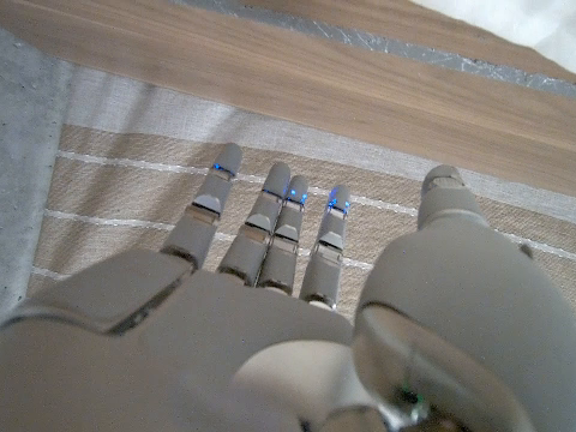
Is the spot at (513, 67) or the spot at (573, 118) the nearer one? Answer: The spot at (513, 67).
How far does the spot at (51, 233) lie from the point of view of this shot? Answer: Approximately 550 mm.
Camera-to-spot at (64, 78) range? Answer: Approximately 551 mm.
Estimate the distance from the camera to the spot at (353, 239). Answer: Approximately 483 mm.
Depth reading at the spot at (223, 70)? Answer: Approximately 373 mm.
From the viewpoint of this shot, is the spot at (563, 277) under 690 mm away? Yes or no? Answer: Yes.
